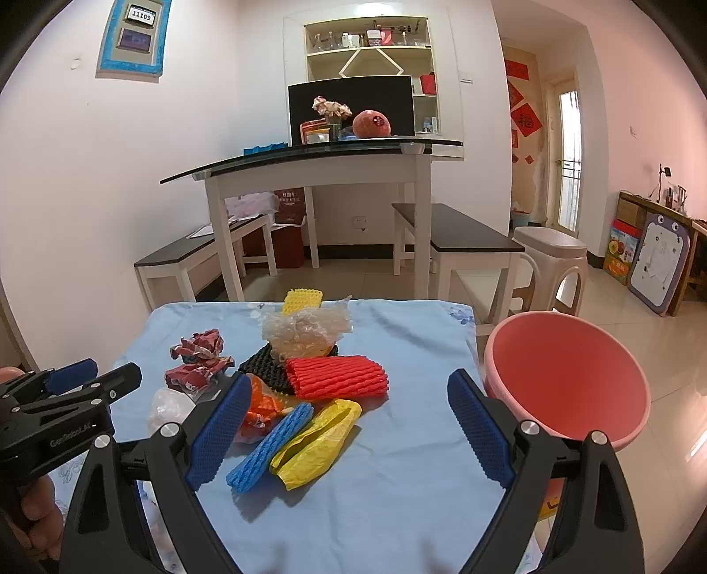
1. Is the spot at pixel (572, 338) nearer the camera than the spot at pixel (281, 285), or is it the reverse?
The spot at pixel (572, 338), I think.
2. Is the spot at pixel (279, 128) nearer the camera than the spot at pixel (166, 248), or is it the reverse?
The spot at pixel (166, 248), I think.
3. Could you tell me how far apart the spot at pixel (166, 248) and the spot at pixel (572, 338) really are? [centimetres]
Estimated: 147 centimeters.
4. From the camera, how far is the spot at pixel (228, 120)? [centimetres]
Roughly 150 centimeters from the viewpoint.
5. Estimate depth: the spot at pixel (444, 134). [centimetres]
Depth: 151 centimeters.
